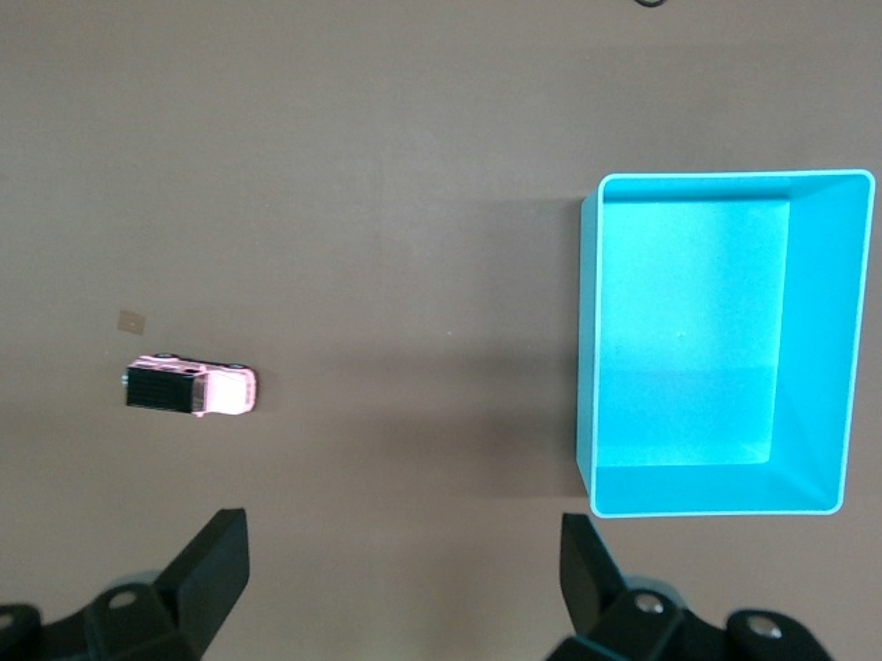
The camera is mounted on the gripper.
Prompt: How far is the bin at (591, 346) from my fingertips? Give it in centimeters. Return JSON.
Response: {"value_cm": 37.1}

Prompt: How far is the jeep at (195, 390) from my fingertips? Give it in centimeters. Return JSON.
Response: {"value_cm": 42.8}

